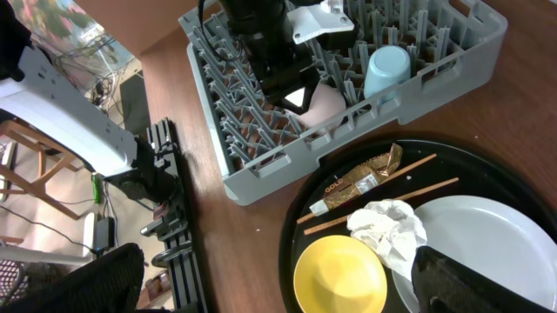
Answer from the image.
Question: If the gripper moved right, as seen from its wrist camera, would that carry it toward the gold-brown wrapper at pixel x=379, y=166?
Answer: Yes

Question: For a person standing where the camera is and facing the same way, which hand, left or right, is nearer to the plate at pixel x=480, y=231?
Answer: Right

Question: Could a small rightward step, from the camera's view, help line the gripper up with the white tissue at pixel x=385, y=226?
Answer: Yes

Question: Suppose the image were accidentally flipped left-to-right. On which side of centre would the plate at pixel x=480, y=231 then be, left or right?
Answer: Left

